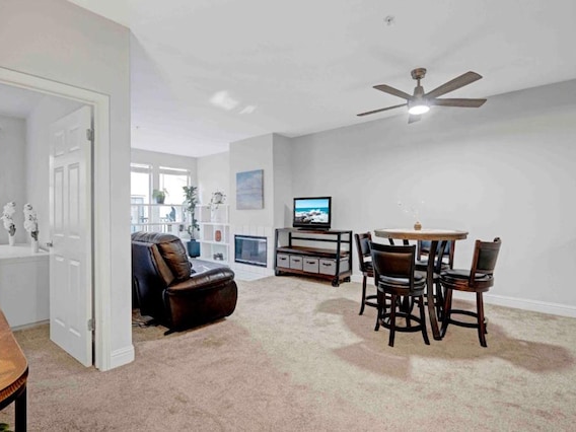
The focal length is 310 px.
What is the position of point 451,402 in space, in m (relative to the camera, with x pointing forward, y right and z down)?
(1.98, 1.04, 1.18)

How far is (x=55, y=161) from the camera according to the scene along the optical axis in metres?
2.70

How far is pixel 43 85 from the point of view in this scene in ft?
6.62

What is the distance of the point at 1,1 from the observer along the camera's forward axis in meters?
1.85

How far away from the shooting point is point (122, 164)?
239cm

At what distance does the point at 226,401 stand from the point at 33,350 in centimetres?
193

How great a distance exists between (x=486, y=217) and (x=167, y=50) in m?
4.26

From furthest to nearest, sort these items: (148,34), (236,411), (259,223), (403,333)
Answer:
(259,223) > (403,333) > (148,34) > (236,411)

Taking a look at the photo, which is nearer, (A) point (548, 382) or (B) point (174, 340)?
(A) point (548, 382)

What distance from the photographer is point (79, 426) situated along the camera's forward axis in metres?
1.71

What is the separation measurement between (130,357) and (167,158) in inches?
249

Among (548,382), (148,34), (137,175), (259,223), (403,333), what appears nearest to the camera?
(548,382)

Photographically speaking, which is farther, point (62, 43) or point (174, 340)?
point (174, 340)

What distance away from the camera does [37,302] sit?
323 cm

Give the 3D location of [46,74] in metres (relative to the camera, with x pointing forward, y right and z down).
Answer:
(2.02, -1.60, -0.94)

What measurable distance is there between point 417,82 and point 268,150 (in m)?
3.11

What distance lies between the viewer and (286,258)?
18.5ft

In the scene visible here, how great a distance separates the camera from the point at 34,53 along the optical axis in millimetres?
1977

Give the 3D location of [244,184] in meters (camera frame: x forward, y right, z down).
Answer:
(6.33, -0.89, -0.66)

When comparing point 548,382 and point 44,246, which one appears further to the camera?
point 44,246

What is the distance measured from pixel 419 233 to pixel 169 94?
342cm

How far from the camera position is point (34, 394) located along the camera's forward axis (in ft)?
6.53

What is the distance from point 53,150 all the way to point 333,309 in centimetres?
336
